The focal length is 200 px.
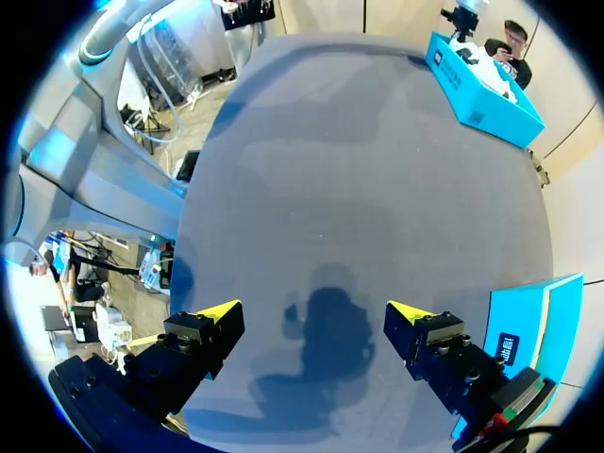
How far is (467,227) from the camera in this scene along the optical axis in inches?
11.63

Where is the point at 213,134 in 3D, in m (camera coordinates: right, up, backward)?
(-0.253, 0.245, -0.408)

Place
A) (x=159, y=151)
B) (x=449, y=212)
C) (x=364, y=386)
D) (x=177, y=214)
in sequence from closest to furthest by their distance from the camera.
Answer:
(x=364, y=386)
(x=449, y=212)
(x=177, y=214)
(x=159, y=151)

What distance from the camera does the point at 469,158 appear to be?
32.8 centimetres

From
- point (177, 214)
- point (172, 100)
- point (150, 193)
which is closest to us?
point (150, 193)

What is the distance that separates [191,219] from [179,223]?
3.4cm

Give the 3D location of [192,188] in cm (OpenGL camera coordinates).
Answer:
(-27.1, 9.8, -37.4)

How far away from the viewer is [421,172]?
330 millimetres

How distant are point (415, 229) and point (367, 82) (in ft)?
1.34

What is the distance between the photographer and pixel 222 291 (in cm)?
31.5

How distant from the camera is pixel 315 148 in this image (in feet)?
1.19

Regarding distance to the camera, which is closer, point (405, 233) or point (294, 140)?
point (405, 233)

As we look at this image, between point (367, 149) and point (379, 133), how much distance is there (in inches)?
2.17

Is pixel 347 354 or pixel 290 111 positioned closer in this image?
pixel 347 354

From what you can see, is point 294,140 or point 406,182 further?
point 294,140

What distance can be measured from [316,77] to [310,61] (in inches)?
4.61

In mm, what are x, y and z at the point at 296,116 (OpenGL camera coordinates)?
(-40, 259, -390)

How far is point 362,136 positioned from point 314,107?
0.458 feet

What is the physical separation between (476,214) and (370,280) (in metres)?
0.26

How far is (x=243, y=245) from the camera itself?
0.33m

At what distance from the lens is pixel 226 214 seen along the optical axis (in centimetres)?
34.8

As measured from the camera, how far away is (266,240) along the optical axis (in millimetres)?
329

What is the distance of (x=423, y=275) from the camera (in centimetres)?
28.8
